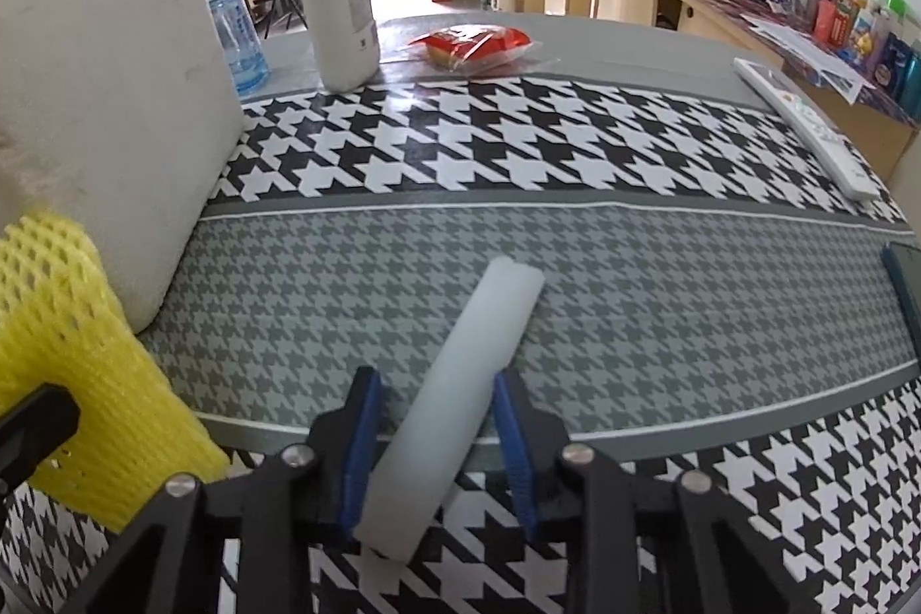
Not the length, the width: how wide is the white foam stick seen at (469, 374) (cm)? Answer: 2.2 cm.
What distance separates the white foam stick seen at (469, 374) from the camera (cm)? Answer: 12.8 cm.
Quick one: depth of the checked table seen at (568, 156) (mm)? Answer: 201 mm.
